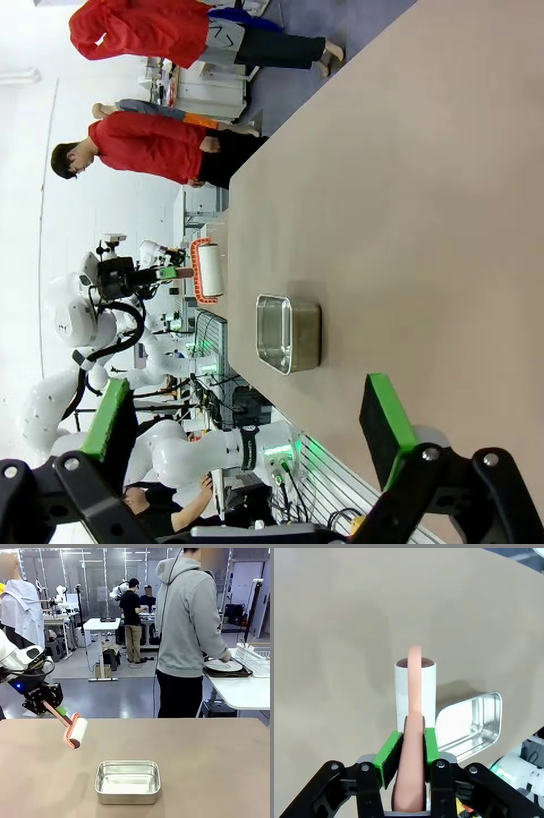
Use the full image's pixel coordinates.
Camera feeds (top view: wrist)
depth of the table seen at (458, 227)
Depth: 36.7cm.

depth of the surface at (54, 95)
Depth: 408.6cm.

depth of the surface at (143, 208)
Depth: 455.1cm.

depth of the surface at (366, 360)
Depth: 51.9cm.

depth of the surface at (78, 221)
Depth: 421.6cm.

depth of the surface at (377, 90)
Depth: 49.0cm.

